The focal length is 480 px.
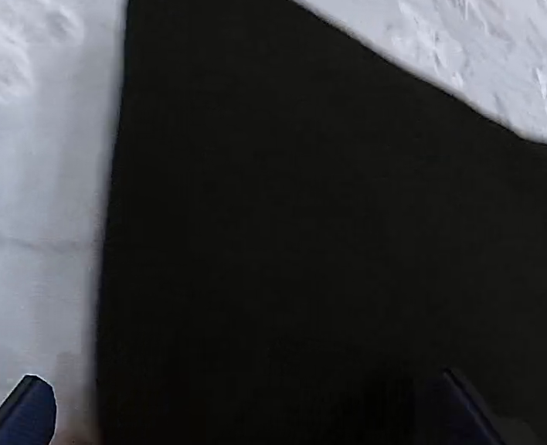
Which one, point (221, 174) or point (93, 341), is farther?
point (221, 174)

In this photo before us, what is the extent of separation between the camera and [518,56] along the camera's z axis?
369 mm

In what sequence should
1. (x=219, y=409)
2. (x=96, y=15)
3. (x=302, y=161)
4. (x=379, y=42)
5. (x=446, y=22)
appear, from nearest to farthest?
(x=219, y=409), (x=302, y=161), (x=96, y=15), (x=379, y=42), (x=446, y=22)

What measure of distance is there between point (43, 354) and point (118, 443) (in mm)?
35

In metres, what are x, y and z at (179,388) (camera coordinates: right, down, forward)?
(-0.026, 0.046, 0.125)

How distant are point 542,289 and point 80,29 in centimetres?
23.6

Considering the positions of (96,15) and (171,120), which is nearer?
(171,120)

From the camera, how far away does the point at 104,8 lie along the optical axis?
0.201m

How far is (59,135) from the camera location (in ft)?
0.529

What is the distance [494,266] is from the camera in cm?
18.1

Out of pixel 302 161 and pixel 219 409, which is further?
pixel 302 161

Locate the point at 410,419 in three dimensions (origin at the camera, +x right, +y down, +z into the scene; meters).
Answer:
(0.045, 0.062, 0.139)

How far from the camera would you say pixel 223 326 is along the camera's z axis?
0.135 metres

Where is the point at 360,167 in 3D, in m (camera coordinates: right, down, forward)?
(0.033, -0.021, 0.176)

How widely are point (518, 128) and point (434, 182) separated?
0.525 feet

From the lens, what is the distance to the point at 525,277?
185mm

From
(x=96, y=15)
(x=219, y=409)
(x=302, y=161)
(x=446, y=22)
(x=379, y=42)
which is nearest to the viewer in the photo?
(x=219, y=409)

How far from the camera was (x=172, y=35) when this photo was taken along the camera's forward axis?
17.8 centimetres

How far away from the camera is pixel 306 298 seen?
0.146m

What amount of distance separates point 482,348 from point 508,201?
3.03 inches

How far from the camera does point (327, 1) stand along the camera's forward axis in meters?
0.274

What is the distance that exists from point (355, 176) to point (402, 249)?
3.2 cm

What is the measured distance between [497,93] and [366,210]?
0.210 metres
